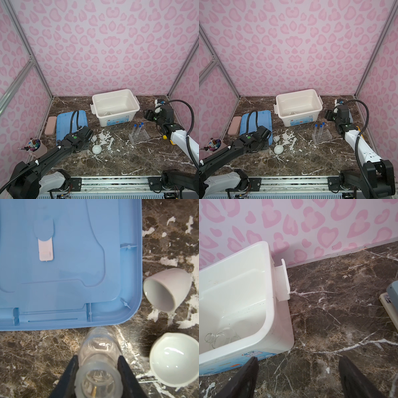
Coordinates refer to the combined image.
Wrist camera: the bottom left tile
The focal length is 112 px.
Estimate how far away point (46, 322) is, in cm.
15.8
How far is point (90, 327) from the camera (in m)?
0.162
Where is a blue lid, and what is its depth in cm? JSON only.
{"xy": [63, 251], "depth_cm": 15.2}
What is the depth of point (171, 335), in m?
0.136
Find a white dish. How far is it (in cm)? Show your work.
Position in the image: (176, 358)
Opposite edges: (176, 387), (177, 332)
Size in the image = √((177 - 176)² + (387 - 332)²) = 55 px
Actual size ≈ 6.6 cm
Distance = focal length × actual size / size in the image = 112 × 6.6 / 55 = 13.4 cm
